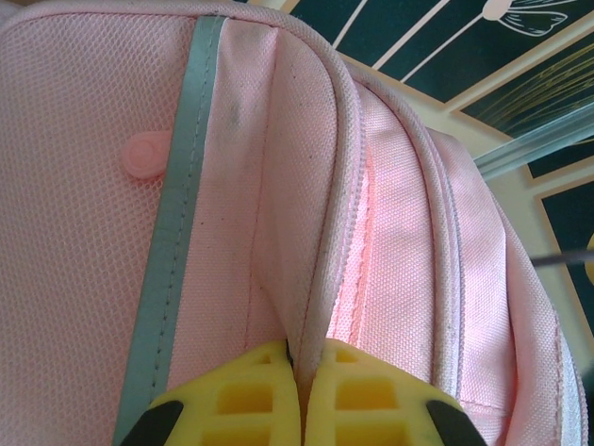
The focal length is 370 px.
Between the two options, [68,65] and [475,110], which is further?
[475,110]

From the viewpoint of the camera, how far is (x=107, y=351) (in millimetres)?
101

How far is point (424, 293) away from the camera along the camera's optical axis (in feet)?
0.38

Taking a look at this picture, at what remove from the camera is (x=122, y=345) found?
0.332ft

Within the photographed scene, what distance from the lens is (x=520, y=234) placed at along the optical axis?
739 millimetres

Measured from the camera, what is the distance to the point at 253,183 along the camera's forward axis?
111 mm

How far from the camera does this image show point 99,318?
104 millimetres

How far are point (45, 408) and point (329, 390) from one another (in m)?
0.08

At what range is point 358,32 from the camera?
0.41 m

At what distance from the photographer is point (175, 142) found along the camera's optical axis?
0.11 meters

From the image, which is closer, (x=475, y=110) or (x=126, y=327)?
(x=126, y=327)

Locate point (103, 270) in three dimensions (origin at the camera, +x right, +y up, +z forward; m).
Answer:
(-0.056, -0.014, 0.107)

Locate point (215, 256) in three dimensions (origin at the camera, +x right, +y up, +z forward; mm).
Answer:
(-23, -9, 107)

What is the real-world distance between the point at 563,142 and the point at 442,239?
2.413 ft

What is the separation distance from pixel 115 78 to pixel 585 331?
80.2 cm

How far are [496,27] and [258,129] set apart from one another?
449 millimetres

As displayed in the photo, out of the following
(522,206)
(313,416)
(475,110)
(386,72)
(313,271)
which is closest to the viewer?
(313,416)

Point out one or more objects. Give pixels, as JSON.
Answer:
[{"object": "pale reflective strip", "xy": [177, 232]}]
